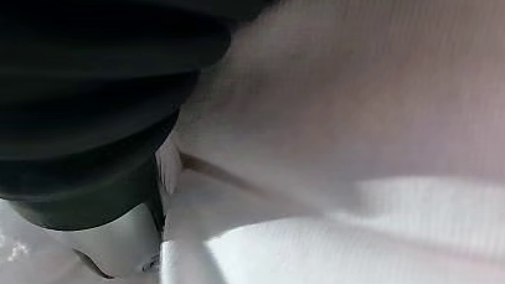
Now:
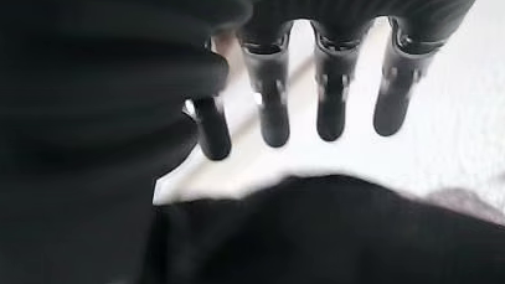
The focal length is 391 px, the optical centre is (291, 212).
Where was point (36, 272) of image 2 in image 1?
on the gripper
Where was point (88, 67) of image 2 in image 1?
on the gripper
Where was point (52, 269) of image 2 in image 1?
on the gripper
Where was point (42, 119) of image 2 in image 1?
on the gripper
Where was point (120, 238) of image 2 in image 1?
on the gripper
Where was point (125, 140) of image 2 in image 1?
on the gripper
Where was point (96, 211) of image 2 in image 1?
on the gripper
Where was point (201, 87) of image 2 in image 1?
on the gripper
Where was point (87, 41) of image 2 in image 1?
on the gripper
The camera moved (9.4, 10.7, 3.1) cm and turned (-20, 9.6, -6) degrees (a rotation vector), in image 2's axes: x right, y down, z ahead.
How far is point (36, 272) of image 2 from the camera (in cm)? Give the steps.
In image 1: it moves with the camera, so can't triangulate
Depth by eye: about 5.8 cm
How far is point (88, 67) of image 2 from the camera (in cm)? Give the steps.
In image 1: it moves with the camera, so can't triangulate
Depth by eye: about 4.8 cm
